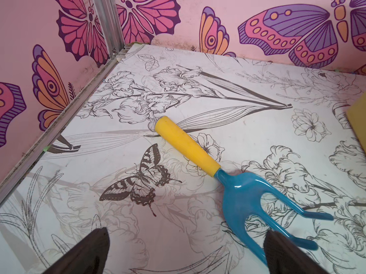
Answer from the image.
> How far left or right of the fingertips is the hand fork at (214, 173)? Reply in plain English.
3.1 cm to the right to line up with the hand fork at (214, 173).
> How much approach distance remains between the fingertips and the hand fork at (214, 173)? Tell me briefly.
9.6 cm or so.
